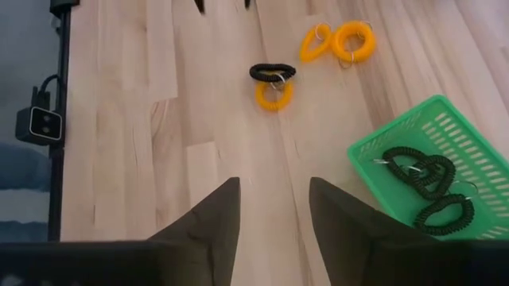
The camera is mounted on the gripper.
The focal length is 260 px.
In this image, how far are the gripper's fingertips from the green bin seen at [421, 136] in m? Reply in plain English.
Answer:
About 0.271m.
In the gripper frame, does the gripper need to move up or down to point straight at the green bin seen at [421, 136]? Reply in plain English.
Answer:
Shift down.
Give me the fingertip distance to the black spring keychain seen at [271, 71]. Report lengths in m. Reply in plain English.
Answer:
I'd put it at 0.279m.
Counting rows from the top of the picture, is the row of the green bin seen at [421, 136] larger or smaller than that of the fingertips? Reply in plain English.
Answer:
The row number is smaller for the green bin seen at [421, 136].
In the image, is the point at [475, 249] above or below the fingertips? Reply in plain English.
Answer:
In the image, the point at [475, 249] is below the fingertips.
